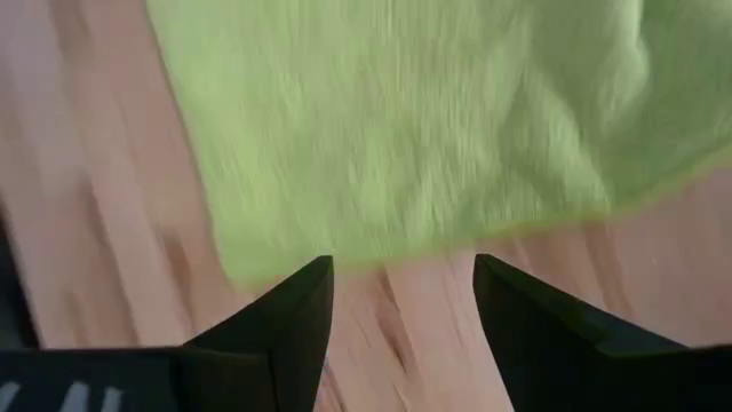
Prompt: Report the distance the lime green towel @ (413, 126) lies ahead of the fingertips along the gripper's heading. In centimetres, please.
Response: 8.0 centimetres

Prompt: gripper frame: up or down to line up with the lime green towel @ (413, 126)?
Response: up

